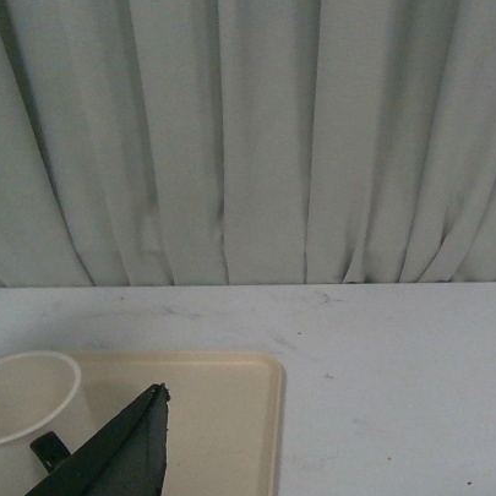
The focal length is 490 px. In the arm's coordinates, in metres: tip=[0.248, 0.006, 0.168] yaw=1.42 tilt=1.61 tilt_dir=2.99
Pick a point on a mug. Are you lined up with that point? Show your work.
Mug: at (39, 428)
Where the gripper would land if it went straight down: below the picture
Offset right in the picture ≈ -0.186 m
Offset up in the picture ≈ 0.157 m
Picture right, in the arm's axes = (cos(yaw), sin(yaw)) = (cos(1.42), sin(1.42)) = (0.150, 0.989)
Picture up, in the arm's axes = (-sin(yaw), cos(yaw)) = (-0.989, 0.150)
Move = offset right × picture right + offset up × picture up = -0.186 × (0.150, 0.989) + 0.157 × (-0.989, 0.150) = (-0.183, -0.160) m
New position = tip + move = (0.248, 0.006) + (-0.183, -0.160) = (0.065, -0.154) m
Length of the move = √((-0.183)² + (-0.160)²) = 0.243 m
Lined up (within 0.02 m)? 0.243 ≥ 0.02, so no
